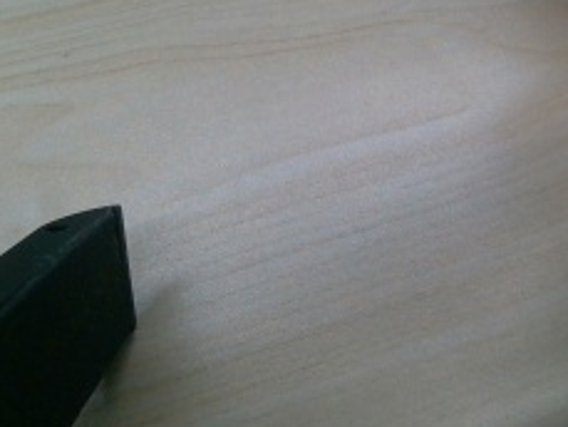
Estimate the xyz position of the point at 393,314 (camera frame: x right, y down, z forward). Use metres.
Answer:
(0.020, 0.019, 0.099)

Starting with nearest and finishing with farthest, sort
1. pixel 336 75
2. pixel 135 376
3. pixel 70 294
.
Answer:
pixel 70 294, pixel 135 376, pixel 336 75

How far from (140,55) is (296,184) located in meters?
0.053

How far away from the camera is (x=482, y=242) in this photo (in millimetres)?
102

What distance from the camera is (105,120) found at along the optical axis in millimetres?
125

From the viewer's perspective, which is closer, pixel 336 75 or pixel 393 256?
pixel 393 256

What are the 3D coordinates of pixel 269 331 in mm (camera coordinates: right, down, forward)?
(-2, 22, 100)

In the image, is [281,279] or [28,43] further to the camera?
[28,43]

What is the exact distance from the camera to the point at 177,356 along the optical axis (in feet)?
0.332

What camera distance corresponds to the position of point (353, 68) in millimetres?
124

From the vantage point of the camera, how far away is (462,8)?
0.420ft

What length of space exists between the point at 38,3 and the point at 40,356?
0.352 feet

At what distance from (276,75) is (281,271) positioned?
0.157 ft

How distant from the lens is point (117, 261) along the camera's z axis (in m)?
0.087

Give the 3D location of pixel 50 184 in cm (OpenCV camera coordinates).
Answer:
(-4.9, -0.6, 11.9)

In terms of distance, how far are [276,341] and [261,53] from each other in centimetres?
6.8

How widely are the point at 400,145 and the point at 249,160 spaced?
0.032 metres

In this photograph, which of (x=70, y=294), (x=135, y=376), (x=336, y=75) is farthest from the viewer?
(x=336, y=75)

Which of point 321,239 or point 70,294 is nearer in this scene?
point 70,294

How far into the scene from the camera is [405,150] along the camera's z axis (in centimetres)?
11.3

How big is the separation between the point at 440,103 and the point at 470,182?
2.1 centimetres

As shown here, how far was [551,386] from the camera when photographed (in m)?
0.092

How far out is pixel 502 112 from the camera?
11.4cm
